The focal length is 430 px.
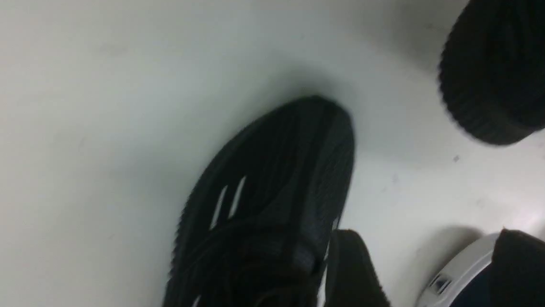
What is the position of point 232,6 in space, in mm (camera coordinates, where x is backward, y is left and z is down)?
(-307, 28, -104)

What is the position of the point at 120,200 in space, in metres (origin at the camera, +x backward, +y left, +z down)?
(-0.277, 0.098, 0.030)

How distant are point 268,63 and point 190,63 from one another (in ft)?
0.186

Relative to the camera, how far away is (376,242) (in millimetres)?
339

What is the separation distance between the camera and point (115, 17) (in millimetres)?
281

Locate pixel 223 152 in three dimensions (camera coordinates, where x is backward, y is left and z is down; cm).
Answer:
(-29.2, 3.3, -0.1)

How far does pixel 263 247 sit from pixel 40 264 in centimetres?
13.7

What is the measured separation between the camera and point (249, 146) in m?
0.275

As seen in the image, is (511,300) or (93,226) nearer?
(511,300)

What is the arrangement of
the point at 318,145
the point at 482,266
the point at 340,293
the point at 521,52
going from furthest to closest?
1. the point at 482,266
2. the point at 318,145
3. the point at 521,52
4. the point at 340,293

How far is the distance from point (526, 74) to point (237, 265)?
0.597 feet

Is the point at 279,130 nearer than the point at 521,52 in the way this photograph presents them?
No

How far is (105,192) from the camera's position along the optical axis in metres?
0.274

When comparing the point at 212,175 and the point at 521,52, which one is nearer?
the point at 521,52

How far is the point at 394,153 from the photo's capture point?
0.348 meters

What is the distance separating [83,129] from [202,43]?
0.097 m

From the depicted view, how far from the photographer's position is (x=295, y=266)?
0.792 feet

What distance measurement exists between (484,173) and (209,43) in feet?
0.836

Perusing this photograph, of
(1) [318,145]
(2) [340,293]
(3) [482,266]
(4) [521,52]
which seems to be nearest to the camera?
(2) [340,293]

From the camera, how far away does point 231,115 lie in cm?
30.4

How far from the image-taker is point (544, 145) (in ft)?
1.301

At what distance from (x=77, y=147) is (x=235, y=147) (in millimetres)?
98

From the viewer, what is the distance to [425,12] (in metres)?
0.362
